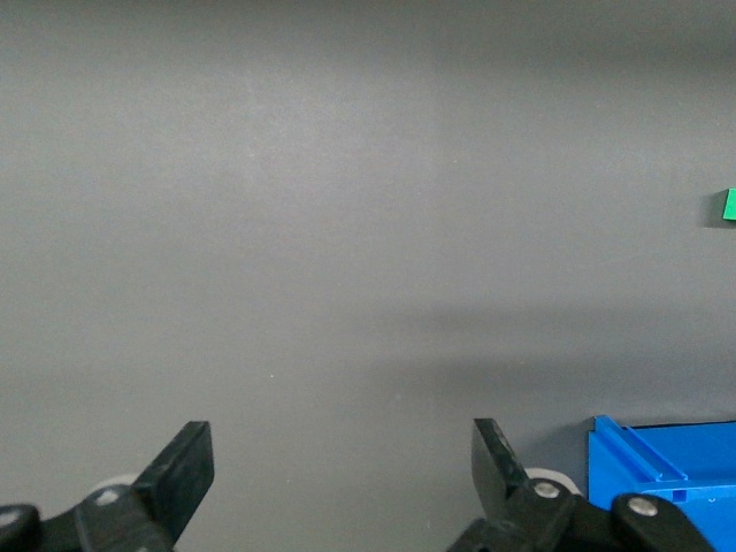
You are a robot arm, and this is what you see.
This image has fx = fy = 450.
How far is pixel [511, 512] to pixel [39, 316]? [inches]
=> About 24.8 in.
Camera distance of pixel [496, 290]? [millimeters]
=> About 532 mm.
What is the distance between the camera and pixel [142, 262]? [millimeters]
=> About 535 mm.
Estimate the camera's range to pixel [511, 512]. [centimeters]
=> About 9.8 cm.
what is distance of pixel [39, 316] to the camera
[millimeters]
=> About 547 mm.
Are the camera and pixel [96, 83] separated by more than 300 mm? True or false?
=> True.
